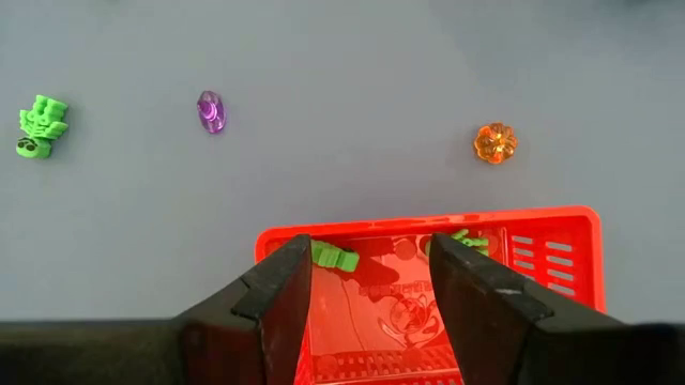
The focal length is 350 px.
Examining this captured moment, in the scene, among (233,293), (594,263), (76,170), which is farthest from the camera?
(76,170)

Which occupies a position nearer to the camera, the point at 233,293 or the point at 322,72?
the point at 233,293

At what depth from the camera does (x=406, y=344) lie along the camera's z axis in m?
0.204

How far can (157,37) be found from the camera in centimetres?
20.3

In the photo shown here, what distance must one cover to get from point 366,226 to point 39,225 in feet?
0.633

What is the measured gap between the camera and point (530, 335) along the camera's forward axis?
6.1 centimetres

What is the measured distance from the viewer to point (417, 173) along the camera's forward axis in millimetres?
210

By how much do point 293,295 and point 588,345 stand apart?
0.171 feet

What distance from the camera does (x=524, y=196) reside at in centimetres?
21.3

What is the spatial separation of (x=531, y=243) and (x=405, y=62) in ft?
0.417

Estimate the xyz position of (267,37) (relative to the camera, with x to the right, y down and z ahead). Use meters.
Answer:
(-0.045, -0.092, 0.206)

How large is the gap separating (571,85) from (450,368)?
0.189 metres

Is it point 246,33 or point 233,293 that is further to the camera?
point 246,33

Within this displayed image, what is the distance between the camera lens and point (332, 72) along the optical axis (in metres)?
0.208

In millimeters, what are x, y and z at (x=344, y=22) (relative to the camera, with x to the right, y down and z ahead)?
(2, -102, 208)

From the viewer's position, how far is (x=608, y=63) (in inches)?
8.51

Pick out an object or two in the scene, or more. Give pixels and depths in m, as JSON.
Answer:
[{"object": "red tray", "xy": [557, 262], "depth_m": 0.175}]

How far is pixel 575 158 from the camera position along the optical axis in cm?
21.5
